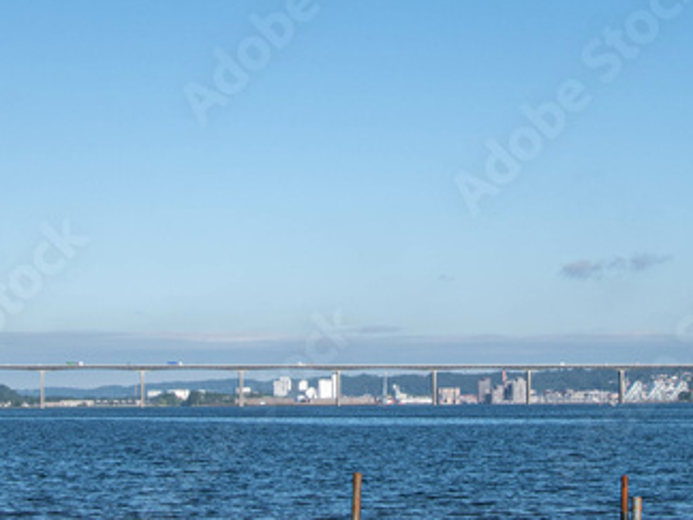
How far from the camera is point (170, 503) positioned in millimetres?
49919

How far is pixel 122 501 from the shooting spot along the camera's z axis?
51.1 meters

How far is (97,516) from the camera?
148 feet

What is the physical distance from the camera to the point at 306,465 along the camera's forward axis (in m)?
75.4

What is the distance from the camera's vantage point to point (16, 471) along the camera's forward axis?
71656 mm

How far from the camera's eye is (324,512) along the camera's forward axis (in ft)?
150

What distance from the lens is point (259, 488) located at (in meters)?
56.8

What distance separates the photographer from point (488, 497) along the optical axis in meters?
51.7
